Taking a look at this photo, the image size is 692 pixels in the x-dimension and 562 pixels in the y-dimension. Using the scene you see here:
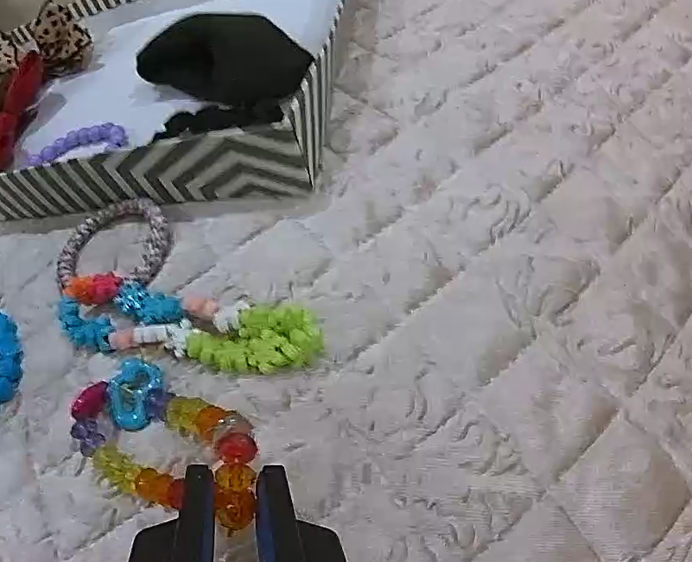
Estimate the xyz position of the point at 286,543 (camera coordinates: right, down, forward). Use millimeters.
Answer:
(-9, 46, 86)

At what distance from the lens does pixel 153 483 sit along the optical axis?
141mm

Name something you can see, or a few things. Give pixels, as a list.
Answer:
- glassy amber bracelet (168, 435)

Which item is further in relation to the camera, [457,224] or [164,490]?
[457,224]

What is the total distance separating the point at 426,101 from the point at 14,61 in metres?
0.341

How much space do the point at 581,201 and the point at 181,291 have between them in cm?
15.5

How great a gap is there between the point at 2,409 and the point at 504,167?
223 mm

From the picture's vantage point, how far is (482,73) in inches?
9.45

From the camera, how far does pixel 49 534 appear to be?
14.0 centimetres

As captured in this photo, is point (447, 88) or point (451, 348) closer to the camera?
point (451, 348)

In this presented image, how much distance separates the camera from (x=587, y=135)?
20.3cm

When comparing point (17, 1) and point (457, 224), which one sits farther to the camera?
point (17, 1)

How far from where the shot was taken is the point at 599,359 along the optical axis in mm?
147

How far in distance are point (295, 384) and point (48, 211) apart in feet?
0.567

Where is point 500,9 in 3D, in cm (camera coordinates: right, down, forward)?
(9.7, -15.7, 27.4)

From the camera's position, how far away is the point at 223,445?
147 mm

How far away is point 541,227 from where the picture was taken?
0.180 metres

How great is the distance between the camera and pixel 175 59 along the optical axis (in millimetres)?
263
